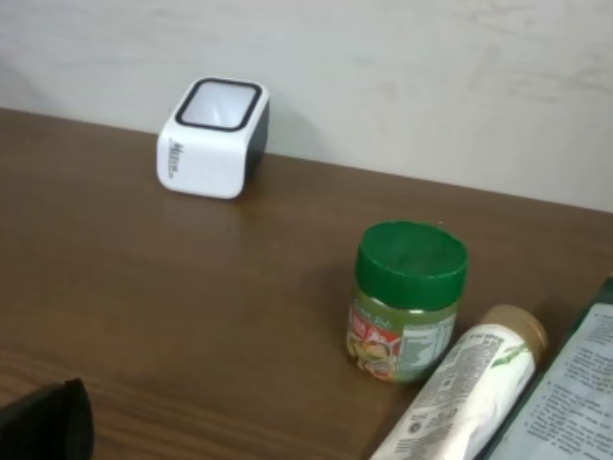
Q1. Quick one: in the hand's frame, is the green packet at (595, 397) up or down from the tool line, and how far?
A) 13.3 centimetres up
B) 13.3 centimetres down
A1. B

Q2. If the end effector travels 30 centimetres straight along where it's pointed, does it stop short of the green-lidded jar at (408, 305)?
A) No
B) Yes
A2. A

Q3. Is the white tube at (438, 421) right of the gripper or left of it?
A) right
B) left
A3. A

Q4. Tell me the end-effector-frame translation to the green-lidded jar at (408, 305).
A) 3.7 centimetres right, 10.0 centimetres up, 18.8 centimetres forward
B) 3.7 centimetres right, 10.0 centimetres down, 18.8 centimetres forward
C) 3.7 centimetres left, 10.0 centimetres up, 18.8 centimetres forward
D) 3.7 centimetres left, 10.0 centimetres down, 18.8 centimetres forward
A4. B

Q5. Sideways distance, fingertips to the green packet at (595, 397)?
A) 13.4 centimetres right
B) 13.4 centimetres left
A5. A

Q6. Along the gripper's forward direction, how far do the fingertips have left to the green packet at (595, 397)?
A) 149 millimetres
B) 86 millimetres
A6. A

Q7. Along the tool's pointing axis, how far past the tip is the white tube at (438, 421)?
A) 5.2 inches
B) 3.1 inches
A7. A

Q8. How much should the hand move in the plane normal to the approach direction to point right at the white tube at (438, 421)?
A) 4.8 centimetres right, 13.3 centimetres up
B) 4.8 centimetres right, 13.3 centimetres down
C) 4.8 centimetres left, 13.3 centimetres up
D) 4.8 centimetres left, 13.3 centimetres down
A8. B

